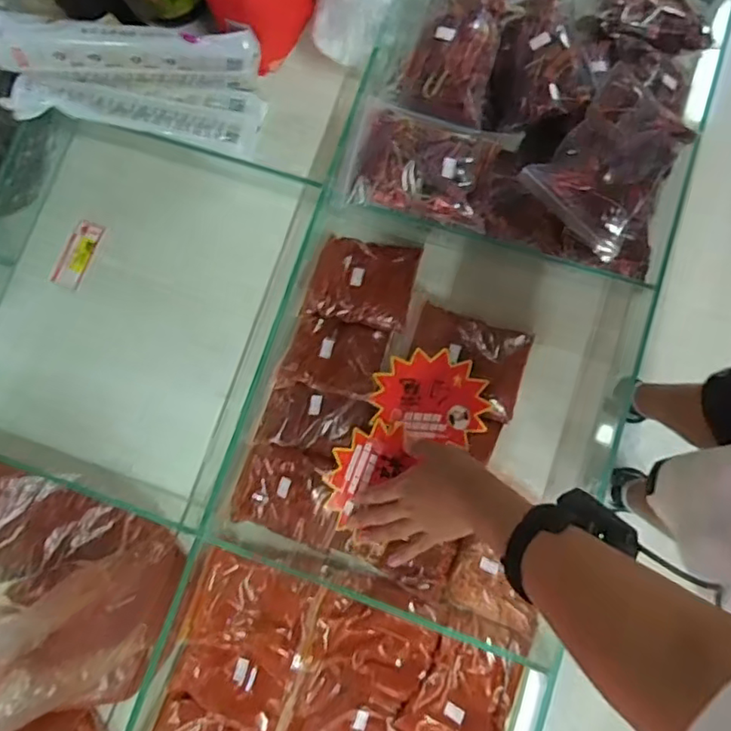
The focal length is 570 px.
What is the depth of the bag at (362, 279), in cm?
70.4
